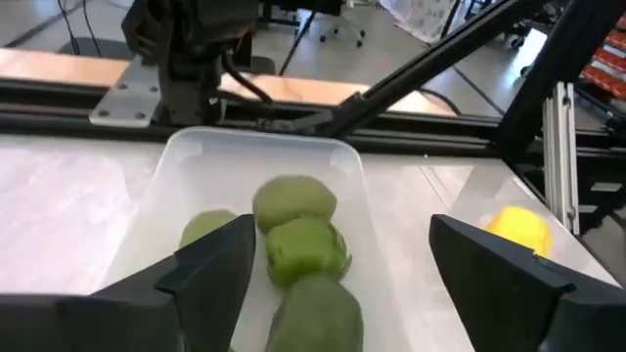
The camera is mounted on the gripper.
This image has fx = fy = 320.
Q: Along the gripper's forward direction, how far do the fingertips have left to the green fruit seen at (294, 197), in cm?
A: 11.0 cm
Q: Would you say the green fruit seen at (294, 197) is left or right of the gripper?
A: Left
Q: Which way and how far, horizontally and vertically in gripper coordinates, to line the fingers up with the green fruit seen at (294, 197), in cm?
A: Left 2.5 cm, down 3.3 cm
